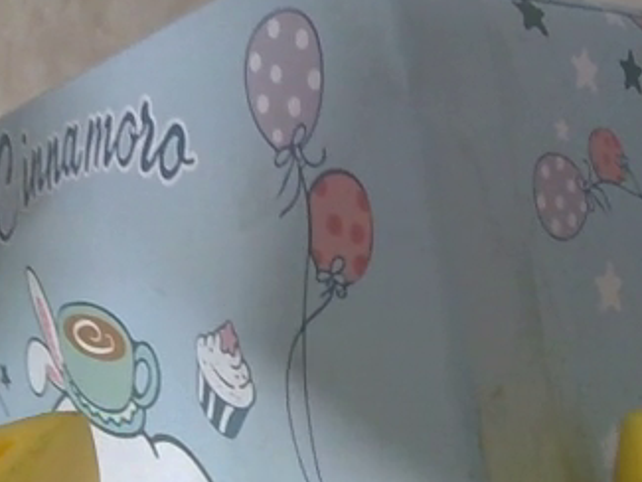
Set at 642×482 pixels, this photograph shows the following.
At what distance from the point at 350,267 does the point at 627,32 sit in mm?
65

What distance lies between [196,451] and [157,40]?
0.194ft

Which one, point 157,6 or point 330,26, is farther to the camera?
point 157,6

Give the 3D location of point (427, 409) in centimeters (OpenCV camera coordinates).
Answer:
(1.1, 1.7, 8.1)

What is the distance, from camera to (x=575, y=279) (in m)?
0.099

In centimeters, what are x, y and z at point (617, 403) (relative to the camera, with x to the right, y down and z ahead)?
(3.8, 2.1, 10.1)

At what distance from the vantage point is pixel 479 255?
0.080 metres

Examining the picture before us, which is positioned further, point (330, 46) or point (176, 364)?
point (176, 364)

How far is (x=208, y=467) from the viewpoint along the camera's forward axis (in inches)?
4.50

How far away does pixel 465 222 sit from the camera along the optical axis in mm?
79

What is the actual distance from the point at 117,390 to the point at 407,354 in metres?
0.066

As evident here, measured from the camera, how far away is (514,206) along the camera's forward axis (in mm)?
84

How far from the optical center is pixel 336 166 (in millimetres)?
86

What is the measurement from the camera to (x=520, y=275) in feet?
0.275

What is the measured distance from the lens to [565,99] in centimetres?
10.3

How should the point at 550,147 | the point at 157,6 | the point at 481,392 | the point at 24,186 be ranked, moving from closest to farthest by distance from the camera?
the point at 481,392, the point at 550,147, the point at 24,186, the point at 157,6

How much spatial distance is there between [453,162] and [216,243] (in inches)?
1.53

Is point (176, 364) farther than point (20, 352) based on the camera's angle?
No

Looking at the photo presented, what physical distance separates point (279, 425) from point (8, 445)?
0.103 feet

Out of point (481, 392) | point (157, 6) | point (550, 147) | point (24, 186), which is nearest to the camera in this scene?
point (481, 392)

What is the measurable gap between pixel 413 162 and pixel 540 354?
26 millimetres

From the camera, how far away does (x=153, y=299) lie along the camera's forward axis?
4.68 inches

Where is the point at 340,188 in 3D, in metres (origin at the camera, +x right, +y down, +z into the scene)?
(0.002, -0.006, 0.086)
